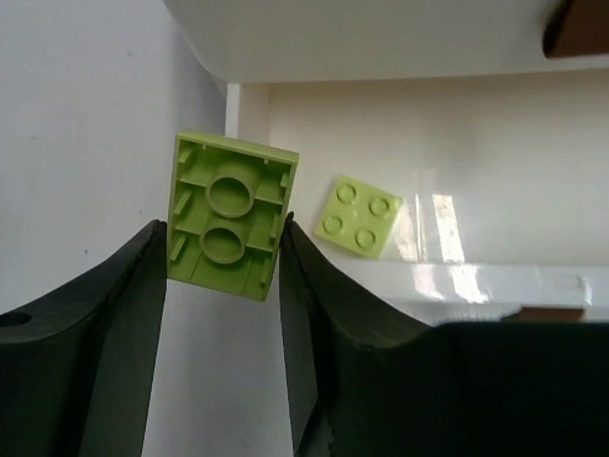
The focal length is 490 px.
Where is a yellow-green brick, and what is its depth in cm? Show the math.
Position in the image: (231, 206)
Opposite edges: (207, 287), (239, 141)
Apparent size = √((239 − 207)² + (287 − 141)²) = 149 px
True size ≈ 4.3 cm
Depth = focal length × true size / apparent size = 490 × 4.3 / 149 = 14.1 cm
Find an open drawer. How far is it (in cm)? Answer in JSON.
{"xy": [468, 283], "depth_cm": 16.5}
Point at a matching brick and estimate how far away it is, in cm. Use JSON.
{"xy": [360, 218], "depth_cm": 22.2}
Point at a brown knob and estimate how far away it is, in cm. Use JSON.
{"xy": [589, 4], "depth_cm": 12.9}
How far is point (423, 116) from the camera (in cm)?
24.3
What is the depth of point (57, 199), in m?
0.378
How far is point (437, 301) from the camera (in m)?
0.168
